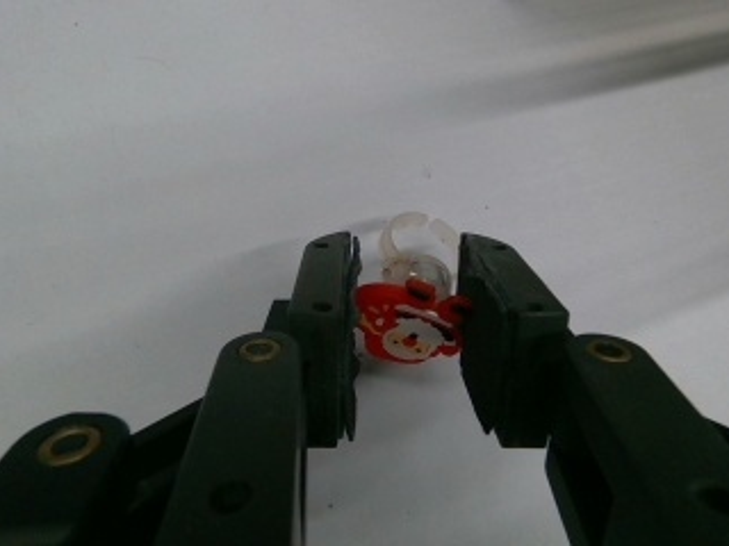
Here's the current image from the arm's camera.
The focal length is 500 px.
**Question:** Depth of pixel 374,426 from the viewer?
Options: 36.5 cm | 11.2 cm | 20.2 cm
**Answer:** 11.2 cm

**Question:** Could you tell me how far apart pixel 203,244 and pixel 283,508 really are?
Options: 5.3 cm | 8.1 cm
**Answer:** 8.1 cm

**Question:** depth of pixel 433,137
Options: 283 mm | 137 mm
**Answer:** 137 mm

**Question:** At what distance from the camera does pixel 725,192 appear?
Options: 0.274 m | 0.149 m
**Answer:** 0.149 m

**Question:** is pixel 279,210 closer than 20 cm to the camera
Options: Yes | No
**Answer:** Yes

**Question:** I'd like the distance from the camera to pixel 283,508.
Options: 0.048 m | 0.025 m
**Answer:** 0.048 m

